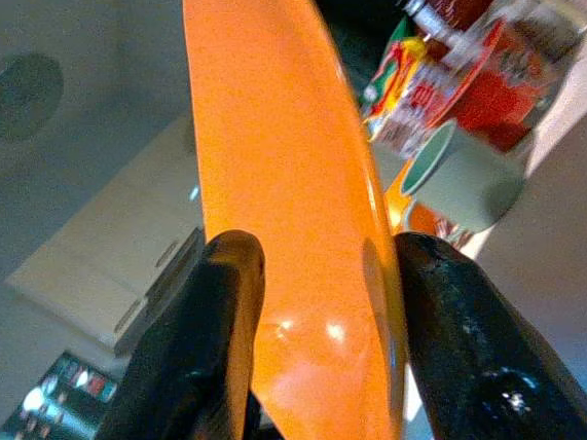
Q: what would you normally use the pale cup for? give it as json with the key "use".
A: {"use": "holding drinks"}
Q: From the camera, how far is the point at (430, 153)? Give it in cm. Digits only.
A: 41.0
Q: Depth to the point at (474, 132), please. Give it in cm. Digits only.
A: 41.2
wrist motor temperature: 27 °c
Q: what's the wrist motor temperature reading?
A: the wrist motor is at 27 °c.
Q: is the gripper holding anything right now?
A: yes, it has a smooth, shiny orange object between its black fingers.
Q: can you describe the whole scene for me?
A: the view is tilted, with two black gripper fingers around a bright orange object in the middle. to the right there's a pale greenish cup lying on its side near some colourful packages on a surface. the background on the left is blurry, with pale greyish surfaces and some small bright lights near the bottom corner.
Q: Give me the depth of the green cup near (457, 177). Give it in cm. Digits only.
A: 35.1
